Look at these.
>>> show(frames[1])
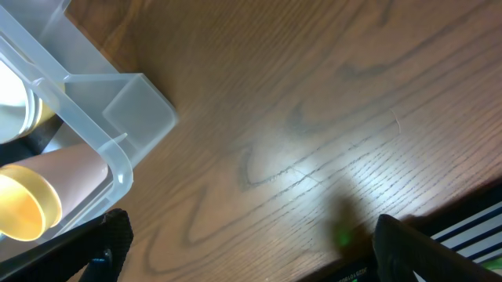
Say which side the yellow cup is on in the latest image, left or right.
left
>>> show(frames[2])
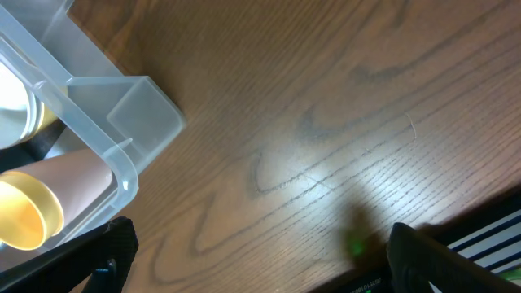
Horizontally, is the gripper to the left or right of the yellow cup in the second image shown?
right
